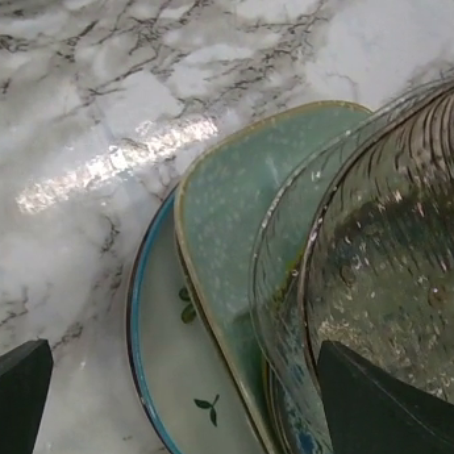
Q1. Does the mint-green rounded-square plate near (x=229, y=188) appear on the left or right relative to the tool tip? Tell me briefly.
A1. From what I can see, right.

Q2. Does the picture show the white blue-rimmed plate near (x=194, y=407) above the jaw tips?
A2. No.

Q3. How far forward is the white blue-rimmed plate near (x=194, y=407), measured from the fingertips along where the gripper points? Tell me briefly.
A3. About 4 centimetres, forward only.

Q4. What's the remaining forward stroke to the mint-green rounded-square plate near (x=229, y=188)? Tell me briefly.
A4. 10 centimetres more.

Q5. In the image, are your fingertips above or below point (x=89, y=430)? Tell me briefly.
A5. In the image, the fingertips are above point (x=89, y=430).

